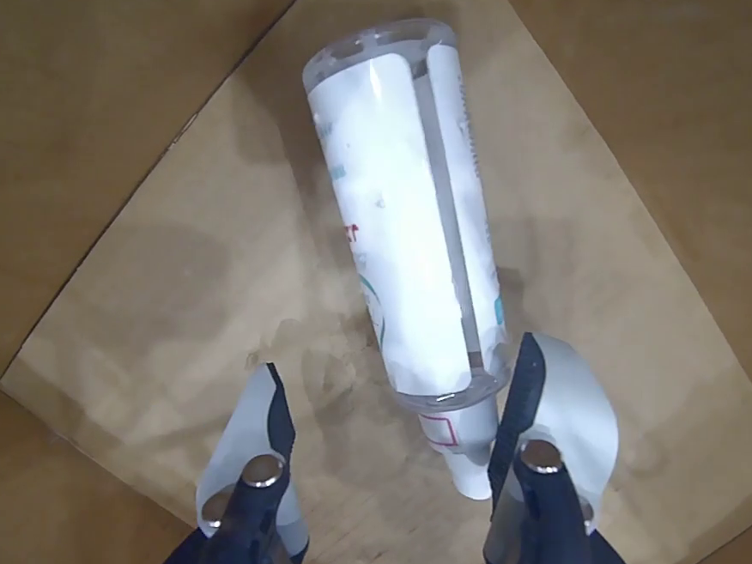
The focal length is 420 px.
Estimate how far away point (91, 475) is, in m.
0.156
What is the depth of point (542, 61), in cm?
12.7
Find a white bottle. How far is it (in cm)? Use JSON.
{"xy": [385, 91], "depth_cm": 9.3}
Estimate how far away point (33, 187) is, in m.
0.098
